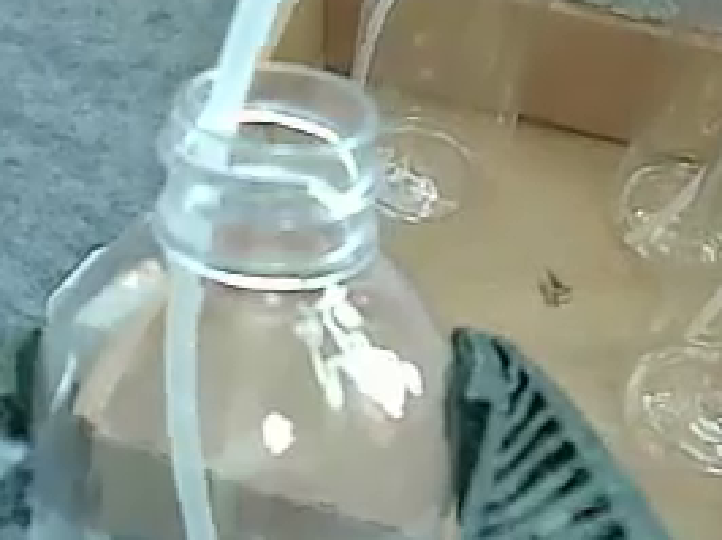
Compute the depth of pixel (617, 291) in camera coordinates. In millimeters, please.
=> 304 millimeters
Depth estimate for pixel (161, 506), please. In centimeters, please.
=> 11.3 centimeters
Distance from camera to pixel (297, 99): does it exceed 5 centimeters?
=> yes
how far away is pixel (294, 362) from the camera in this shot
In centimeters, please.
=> 11.0 centimeters
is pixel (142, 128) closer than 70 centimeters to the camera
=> yes
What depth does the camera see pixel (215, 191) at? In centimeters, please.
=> 10.3 centimeters
